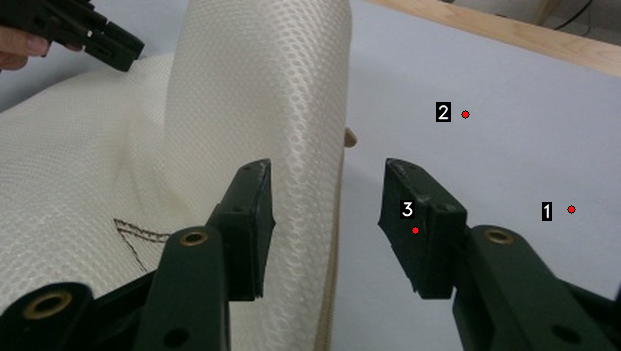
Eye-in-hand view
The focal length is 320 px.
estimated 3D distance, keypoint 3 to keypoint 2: 8.4 inches.
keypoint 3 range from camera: 3.2 inches.
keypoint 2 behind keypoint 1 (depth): 2.3 inches.
